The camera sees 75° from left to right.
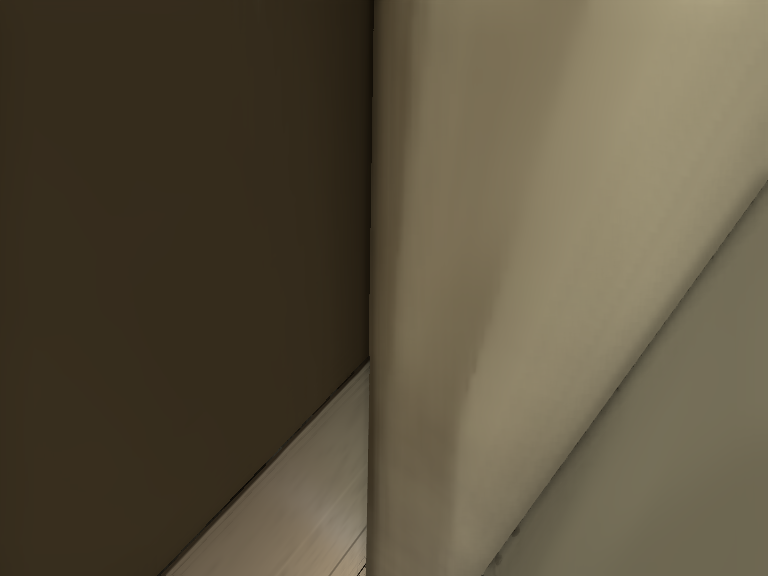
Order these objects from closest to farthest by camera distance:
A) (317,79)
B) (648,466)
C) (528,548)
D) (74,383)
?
(648,466) < (74,383) < (317,79) < (528,548)

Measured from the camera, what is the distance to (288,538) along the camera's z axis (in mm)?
425

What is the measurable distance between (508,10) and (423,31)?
0.04m

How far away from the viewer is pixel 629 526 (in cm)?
8.0

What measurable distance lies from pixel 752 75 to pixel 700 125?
18mm

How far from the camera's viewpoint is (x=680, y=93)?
0.489 feet

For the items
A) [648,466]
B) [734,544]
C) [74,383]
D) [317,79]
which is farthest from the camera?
[317,79]

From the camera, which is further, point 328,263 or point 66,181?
point 328,263

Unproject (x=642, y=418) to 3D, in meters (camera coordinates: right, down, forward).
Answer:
(0.065, 0.033, 0.124)

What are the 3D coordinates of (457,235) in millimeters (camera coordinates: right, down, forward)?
(36, -26, 242)

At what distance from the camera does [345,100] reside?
21.0cm

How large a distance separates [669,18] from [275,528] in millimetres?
397

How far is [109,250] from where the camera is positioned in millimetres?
152

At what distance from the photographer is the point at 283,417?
0.31m

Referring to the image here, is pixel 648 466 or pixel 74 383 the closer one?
pixel 648 466

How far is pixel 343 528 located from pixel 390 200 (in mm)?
452

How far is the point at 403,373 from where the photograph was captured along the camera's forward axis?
0.36 metres

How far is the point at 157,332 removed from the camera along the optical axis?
18.5 centimetres

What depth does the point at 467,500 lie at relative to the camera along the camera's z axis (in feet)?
1.38

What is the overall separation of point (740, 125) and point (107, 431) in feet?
0.78

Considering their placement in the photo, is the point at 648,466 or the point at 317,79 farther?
the point at 317,79

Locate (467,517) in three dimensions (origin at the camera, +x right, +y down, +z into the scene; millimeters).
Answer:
(74, 204, 440)

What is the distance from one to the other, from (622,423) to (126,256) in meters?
0.16
